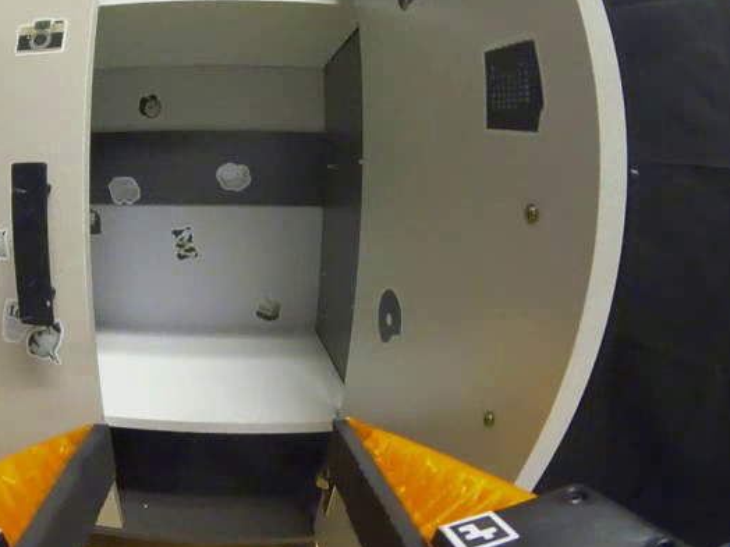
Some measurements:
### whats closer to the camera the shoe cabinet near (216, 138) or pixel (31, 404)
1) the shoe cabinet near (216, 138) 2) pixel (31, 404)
2

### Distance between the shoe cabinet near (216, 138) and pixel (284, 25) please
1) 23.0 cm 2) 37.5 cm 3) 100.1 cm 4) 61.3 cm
1

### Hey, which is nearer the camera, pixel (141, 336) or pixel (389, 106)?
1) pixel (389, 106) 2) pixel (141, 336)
1

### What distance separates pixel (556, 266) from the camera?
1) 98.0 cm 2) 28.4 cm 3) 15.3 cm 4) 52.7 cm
3

